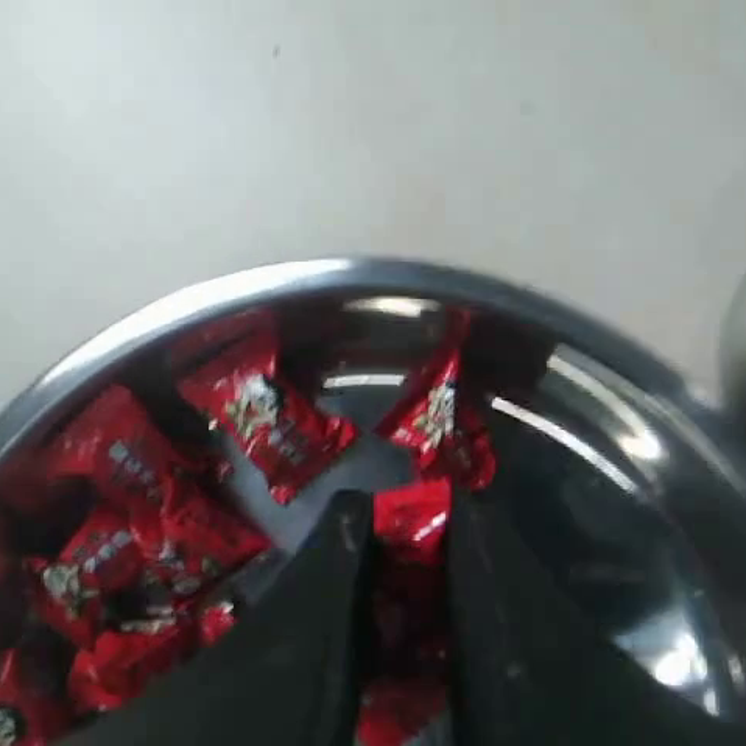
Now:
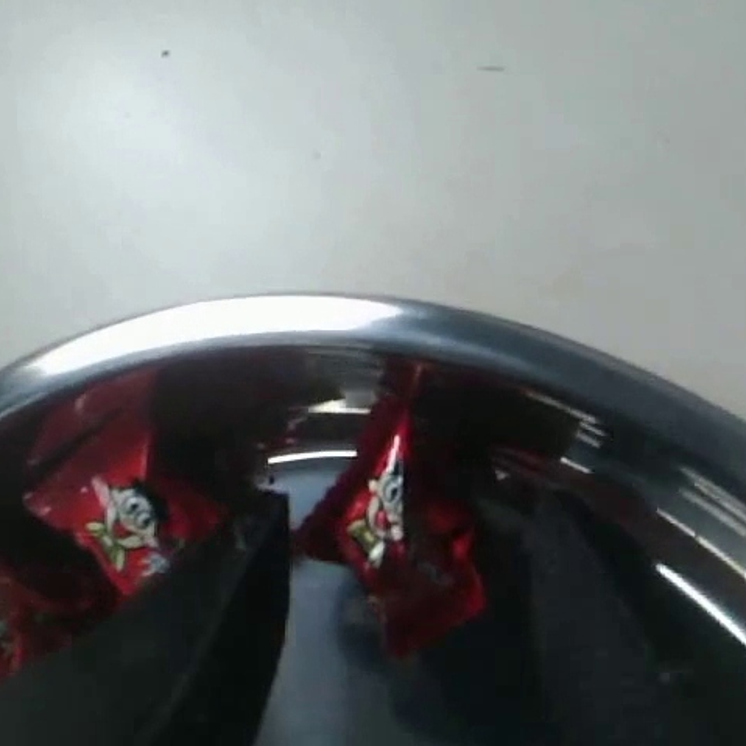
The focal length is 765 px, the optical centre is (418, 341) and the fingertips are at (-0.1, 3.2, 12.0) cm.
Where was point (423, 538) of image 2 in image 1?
[461, 433]
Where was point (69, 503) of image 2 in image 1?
[212, 390]
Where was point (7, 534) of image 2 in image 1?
[159, 410]
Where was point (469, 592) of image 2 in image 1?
[480, 472]
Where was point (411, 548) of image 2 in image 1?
[456, 439]
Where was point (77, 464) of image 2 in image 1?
[220, 364]
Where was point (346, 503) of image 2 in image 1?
[408, 402]
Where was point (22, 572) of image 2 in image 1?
[169, 437]
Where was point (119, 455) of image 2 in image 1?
[253, 360]
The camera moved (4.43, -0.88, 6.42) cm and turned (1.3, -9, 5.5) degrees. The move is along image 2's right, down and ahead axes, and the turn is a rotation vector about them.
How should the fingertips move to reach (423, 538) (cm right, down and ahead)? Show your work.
In image 1: (461, 433)
Lens distortion: small
With the camera's turn undone = (461, 433) rotated by (-1.3, 9, -5.5) degrees = (594, 442)
Parallax in x = 594 - 423 = 171 px
Pixels from centre = 594 - 418 = 176 px
Depth = (focal length * move right - pixels from centre * move ahead) / parallax = (765 * 4.43 - 176 * 6.42) / 171 = (3388.95 - 1129.92) / 171 = 2259.03 / 171 = 13.2 cm
Right of the camera = (x - centre x) * depth / focal length = (423 - 418) * 13.2 / 765 = 0.1 cm
Down from the camera = (y - centre y) * depth / focal length = (538 - 341) * 13.2 / 765 = 3.4 cm
From the fingertips = (right, down, depth) - fingertips = (0.1, 3.4, 13.2) - (-0.1, 3.2, 12.0) = (0.2, 0.2, 1.2) cm
If I closed now, would that point be between the fingertips? maybe
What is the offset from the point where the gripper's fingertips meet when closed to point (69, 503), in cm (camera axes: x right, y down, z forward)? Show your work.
In image 1: (212, 390)
Lens distortion: small
With the camera's turn undone = (212, 390) rotated by (-1.3, 9, -5.5) degrees = (342, 419)
Parallax in x = 342 - 69 = 273 px
Pixels from centre = 342 - 418 = -76 px
Depth = (focal length * move right - pixels from centre * move ahead) / parallax = (765 * 4.43 - (-76) * 6.42) / 273 = (3388.95 - (-487.92)) / 273 = 3876.87 / 273 = 14.2 cm
Right of the camera = (x - centre x) * depth / focal length = (69 - 418) * 14.2 / 765 = -6.5 cm
Down from the camera = (y - centre y) * depth / focal length = (503 - 341) * 14.2 / 765 = 3.0 cm
From the fingertips = (right, down, depth) - fingertips = (-6.5, 3.0, 14.2) - (-0.1, 3.2, 12.0) = (-6.4, -0.2, 2.2) cm
If I closed now, would that point be between the fingertips? no
